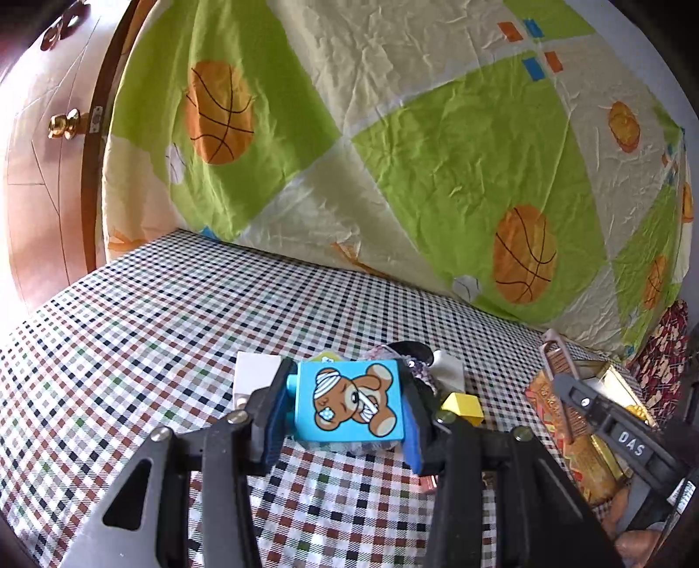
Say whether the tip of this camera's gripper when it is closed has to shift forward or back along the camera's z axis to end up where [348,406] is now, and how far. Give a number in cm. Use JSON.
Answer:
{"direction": "back", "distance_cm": 4.0}

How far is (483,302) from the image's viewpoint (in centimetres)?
42.5

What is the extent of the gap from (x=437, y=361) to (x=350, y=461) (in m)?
0.135

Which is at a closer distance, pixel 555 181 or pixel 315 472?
pixel 315 472

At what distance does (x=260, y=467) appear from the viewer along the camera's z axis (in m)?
0.064

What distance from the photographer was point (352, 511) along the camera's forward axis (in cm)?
12.5

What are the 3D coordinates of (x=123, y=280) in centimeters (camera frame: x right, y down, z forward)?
(-26.4, -2.2, 24.5)

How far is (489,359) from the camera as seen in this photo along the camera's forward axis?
0.315 meters

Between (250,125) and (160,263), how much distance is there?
0.745 feet

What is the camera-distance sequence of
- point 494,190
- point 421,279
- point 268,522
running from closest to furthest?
point 268,522 < point 494,190 < point 421,279

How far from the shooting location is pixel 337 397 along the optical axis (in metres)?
0.093

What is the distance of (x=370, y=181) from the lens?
34.8 cm

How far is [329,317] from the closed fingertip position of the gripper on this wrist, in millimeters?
176

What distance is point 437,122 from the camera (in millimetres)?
279

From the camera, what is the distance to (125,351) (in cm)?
17.0

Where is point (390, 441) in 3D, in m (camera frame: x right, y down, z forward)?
(0.017, 0.050, 0.084)

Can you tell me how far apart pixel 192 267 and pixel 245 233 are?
94 mm

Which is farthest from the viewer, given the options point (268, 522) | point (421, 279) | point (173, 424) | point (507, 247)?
point (421, 279)

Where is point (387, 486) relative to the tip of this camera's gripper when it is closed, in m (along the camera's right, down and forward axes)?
(0.031, 0.091, 0.015)

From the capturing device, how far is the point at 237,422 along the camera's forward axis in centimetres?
7.2

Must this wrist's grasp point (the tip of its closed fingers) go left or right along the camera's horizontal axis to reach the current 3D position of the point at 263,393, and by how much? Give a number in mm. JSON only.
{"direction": "left", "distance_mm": 28}

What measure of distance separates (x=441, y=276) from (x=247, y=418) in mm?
396

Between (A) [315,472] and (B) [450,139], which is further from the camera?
(B) [450,139]

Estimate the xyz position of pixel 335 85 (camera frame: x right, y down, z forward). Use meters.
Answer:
(-0.008, -0.281, 0.269)

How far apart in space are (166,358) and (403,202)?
13.41 inches

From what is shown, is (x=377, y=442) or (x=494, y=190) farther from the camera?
(x=494, y=190)

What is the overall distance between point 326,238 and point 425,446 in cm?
35.4
